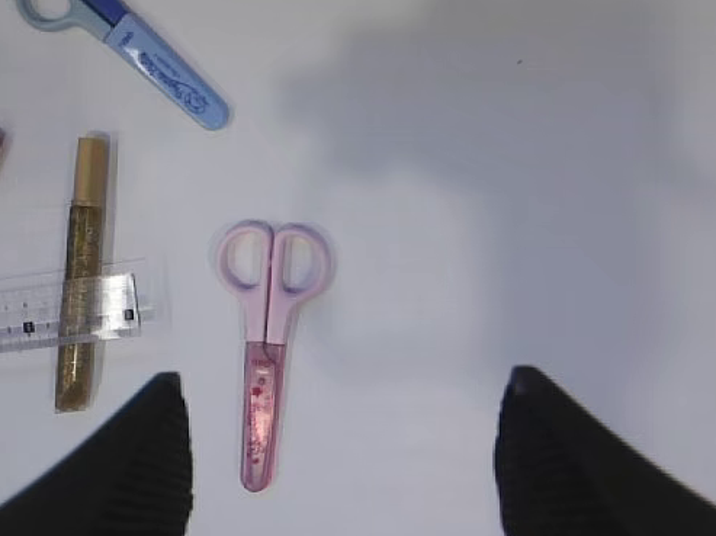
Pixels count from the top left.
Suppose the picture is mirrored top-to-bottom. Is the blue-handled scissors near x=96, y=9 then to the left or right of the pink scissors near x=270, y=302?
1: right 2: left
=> 2: left
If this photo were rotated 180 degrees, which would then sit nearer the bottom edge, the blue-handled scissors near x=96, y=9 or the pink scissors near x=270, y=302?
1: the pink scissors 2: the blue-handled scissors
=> 2: the blue-handled scissors
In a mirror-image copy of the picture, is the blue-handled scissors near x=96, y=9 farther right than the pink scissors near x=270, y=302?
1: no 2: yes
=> 2: yes
